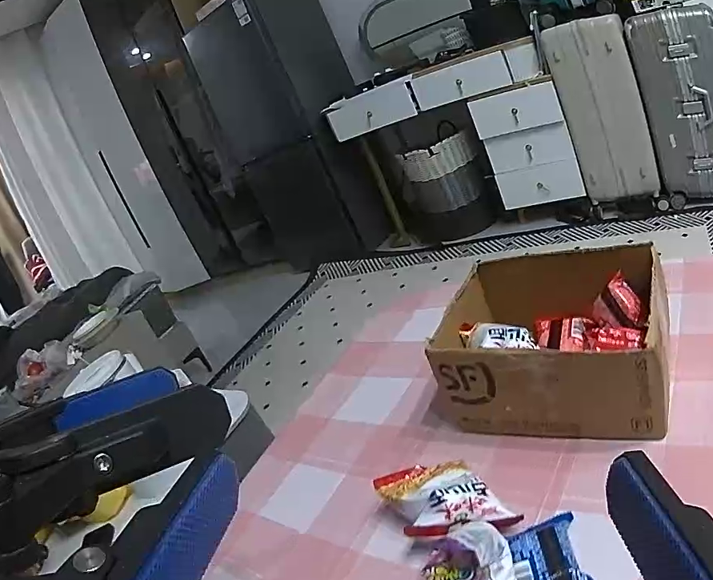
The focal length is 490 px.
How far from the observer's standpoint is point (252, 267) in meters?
3.155

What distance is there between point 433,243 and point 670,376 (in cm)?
193.6

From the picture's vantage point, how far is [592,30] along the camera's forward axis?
146.3cm

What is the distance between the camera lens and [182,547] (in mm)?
84

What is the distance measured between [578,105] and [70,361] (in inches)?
76.76

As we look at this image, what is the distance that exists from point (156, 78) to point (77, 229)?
1296 mm

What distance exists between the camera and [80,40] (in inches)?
104.62

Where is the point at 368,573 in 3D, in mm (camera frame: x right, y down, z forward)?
(4, 237, 366)

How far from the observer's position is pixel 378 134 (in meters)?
2.307

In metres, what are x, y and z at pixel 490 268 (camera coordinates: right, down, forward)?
(0.148, -0.024, 0.532)

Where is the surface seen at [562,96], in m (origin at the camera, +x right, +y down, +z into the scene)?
(0.757, -0.754, 1.658)

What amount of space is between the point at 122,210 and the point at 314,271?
167.6 centimetres

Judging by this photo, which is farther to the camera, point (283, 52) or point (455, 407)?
point (283, 52)

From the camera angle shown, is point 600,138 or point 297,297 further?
point 297,297

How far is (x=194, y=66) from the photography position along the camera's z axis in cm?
235.9

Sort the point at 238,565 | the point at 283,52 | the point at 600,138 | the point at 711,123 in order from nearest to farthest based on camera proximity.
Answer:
the point at 238,565 → the point at 711,123 → the point at 600,138 → the point at 283,52

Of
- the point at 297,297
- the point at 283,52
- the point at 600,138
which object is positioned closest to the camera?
the point at 600,138

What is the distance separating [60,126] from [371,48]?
93.61 inches

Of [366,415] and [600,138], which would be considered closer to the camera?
[366,415]

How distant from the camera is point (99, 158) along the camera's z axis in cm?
314.5

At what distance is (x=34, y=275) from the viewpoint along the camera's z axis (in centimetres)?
391.9

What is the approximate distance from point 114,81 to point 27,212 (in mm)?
1129

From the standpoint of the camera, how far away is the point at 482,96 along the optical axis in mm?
1835
